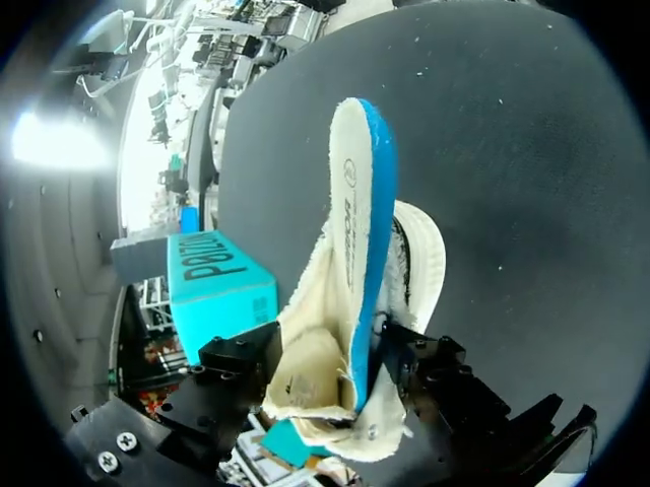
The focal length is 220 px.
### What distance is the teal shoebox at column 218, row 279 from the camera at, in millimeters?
Roughly 271mm.

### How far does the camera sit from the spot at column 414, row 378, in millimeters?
Roughly 66mm.

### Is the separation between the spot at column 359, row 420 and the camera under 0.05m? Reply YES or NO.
NO.

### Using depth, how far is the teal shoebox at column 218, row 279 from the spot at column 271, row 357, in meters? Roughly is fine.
Roughly 0.22m.

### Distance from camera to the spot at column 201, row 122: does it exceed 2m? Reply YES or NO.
NO.

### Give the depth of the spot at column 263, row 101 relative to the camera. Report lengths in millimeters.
Roughly 297mm.

